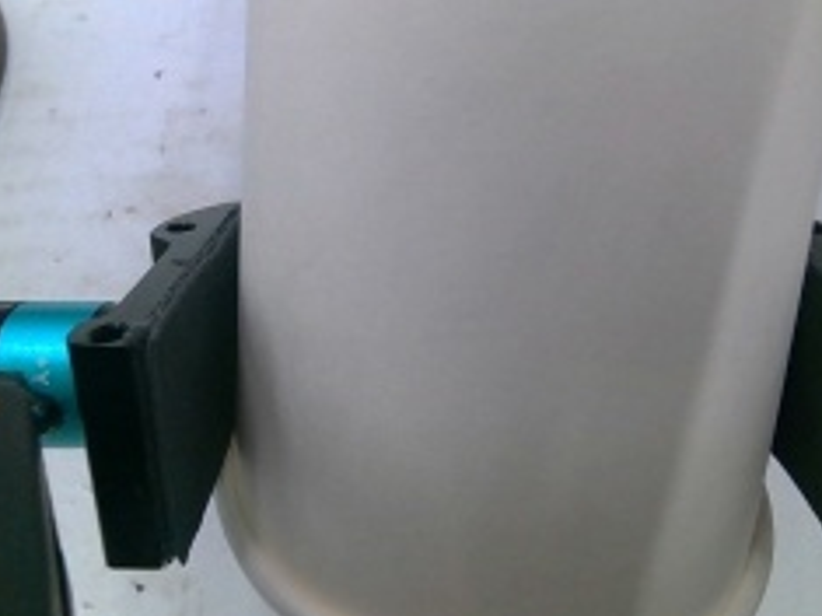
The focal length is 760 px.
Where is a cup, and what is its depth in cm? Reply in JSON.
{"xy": [519, 211], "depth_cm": 6.7}
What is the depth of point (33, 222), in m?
0.227
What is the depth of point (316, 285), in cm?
7.6
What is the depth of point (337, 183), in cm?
7.2
